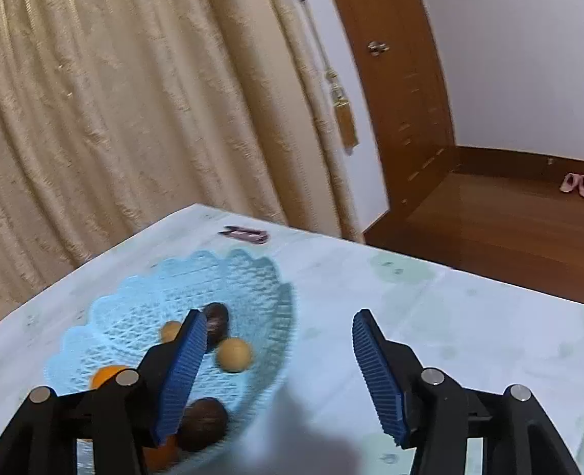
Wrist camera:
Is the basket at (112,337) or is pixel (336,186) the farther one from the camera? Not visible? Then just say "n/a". pixel (336,186)
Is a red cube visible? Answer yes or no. No
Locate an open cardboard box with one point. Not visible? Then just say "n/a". n/a
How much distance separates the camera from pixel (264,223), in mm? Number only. 421
